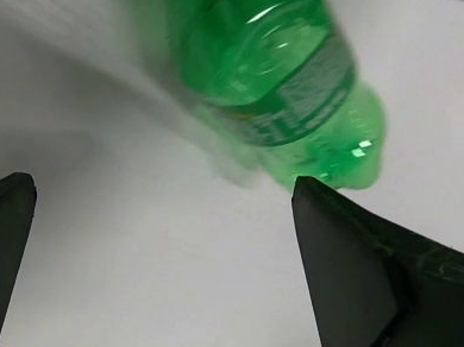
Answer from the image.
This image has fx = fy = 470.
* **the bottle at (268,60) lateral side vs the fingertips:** right
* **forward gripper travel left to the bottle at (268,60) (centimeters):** 3.5
